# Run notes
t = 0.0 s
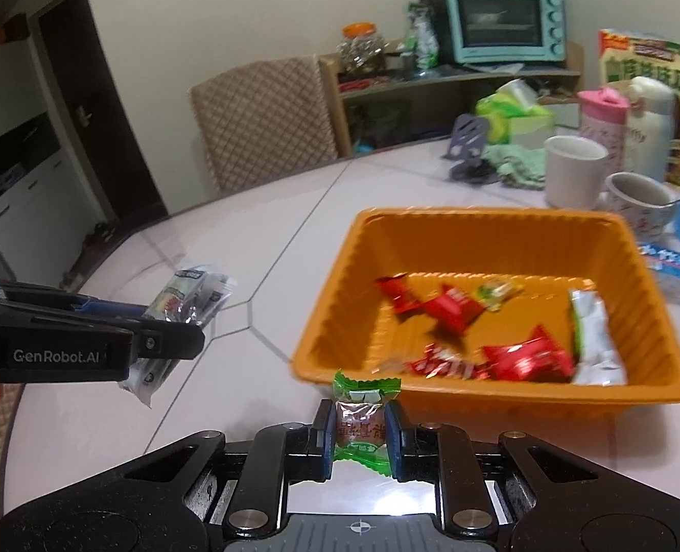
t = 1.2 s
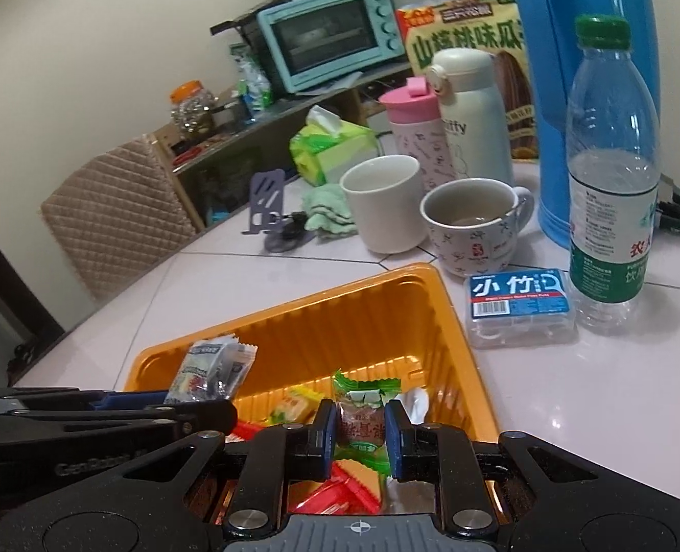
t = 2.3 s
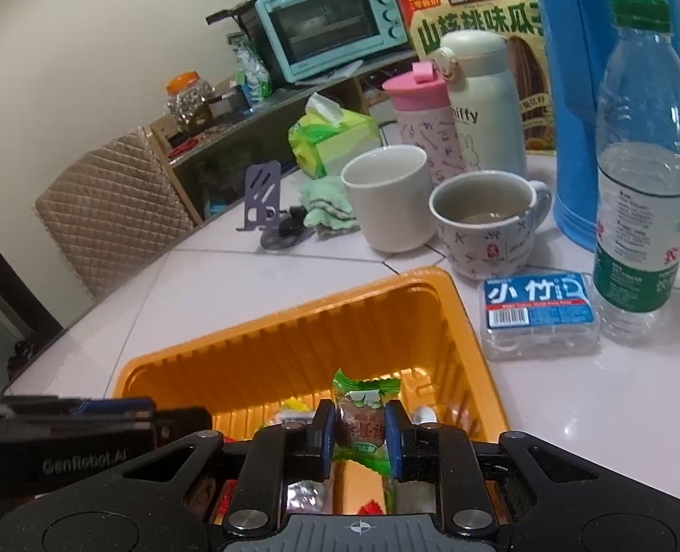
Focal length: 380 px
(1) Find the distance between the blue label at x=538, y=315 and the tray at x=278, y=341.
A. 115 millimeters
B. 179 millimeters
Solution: B
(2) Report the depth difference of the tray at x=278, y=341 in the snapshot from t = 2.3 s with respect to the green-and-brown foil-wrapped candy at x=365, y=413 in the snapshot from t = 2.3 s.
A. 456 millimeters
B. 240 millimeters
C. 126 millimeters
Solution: C
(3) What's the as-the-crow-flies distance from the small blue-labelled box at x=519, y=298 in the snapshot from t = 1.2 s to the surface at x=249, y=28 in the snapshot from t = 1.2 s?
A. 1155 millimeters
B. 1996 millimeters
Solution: A
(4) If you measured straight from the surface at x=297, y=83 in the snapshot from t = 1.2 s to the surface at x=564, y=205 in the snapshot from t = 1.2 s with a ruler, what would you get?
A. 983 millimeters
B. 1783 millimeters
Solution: A
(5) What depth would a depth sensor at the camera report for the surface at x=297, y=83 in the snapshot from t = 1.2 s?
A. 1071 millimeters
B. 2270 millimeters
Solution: A
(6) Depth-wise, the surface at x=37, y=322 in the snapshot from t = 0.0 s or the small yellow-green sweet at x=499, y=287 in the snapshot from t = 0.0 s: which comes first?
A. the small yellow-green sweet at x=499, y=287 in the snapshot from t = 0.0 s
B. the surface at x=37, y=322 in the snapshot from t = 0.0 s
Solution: B
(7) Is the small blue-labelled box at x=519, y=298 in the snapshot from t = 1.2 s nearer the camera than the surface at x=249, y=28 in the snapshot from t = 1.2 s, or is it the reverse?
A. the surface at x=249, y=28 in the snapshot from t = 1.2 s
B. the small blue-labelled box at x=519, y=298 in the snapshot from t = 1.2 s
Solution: B
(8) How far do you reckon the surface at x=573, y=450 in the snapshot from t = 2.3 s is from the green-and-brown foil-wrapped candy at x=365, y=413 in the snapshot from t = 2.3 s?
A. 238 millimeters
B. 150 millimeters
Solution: B
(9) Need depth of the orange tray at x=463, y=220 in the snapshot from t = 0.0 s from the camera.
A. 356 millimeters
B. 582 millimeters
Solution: A
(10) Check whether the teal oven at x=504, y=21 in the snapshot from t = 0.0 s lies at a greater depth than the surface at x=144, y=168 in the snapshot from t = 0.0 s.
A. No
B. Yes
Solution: A
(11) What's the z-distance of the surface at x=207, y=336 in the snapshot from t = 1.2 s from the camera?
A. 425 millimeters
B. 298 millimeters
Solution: B
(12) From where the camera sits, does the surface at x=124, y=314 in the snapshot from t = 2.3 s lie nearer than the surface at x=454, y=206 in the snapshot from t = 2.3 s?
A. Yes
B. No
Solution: B
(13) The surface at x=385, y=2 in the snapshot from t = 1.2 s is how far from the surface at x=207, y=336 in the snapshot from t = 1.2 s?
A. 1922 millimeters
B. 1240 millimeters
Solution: B
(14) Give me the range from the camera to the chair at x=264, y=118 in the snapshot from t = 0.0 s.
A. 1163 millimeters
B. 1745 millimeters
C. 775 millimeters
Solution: A
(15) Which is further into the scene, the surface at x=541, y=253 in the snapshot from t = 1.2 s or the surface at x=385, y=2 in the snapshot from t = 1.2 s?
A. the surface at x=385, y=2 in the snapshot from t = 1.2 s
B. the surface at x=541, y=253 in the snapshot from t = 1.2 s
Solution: A
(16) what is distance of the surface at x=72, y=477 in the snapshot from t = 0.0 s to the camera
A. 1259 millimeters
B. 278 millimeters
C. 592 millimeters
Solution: B
